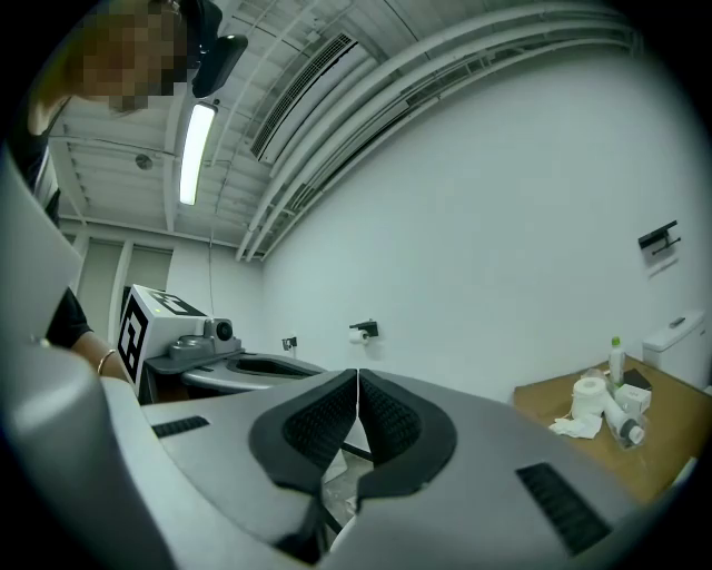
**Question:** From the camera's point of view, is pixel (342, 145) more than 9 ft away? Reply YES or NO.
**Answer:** NO

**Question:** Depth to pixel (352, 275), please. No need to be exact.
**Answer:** 4 ft

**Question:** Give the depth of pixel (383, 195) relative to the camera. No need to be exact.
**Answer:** 4 ft

